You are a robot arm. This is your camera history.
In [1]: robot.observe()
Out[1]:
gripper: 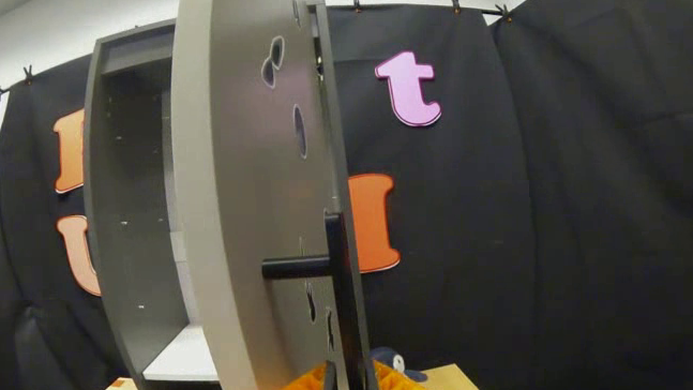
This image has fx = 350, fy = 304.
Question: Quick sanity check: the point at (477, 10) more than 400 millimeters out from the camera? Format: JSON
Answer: {"estimate": true}

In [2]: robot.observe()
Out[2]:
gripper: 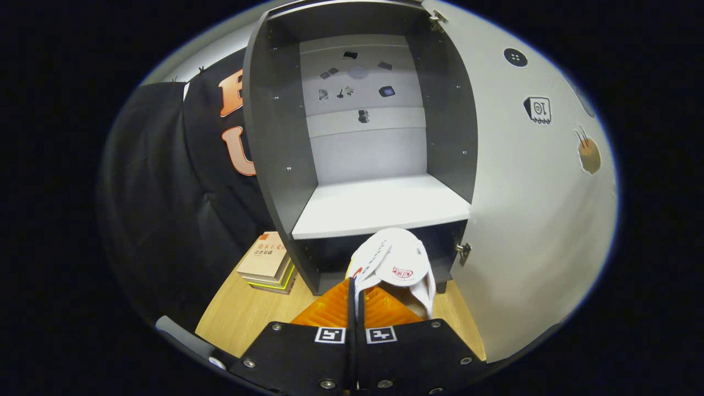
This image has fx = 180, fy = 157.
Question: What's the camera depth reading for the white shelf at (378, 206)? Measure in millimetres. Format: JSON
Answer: {"estimate_mm": 340}

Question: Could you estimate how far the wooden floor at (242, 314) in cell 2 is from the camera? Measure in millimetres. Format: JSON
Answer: {"estimate_mm": 384}

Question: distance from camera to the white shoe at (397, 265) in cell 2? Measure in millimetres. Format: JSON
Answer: {"estimate_mm": 134}

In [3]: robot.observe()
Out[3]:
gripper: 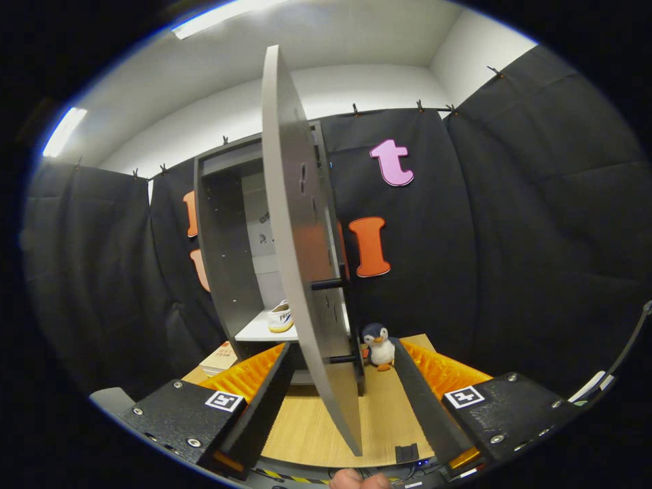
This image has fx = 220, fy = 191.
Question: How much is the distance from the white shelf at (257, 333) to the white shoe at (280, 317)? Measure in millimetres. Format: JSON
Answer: {"estimate_mm": 87}

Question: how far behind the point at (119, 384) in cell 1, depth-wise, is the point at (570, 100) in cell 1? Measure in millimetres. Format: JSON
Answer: {"estimate_mm": 188}

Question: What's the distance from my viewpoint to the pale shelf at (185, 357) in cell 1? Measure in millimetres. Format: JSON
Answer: {"estimate_mm": 463}

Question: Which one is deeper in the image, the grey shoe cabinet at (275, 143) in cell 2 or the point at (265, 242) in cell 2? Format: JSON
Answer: {"estimate": "point at (265, 242) in cell 2"}

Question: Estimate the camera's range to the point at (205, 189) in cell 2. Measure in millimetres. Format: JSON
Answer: {"estimate_mm": 675}

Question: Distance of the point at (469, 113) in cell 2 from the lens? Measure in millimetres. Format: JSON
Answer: {"estimate_mm": 221}

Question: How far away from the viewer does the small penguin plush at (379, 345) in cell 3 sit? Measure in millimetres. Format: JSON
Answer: {"estimate_mm": 685}

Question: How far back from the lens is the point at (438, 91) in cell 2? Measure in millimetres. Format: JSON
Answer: {"estimate_mm": 293}

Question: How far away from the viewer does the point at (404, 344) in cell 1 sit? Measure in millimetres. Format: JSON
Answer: {"estimate_mm": 879}

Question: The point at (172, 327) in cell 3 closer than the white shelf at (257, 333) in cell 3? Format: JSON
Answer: {"estimate": false}

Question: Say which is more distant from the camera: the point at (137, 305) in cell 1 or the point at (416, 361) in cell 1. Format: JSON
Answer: {"estimate": "point at (416, 361) in cell 1"}

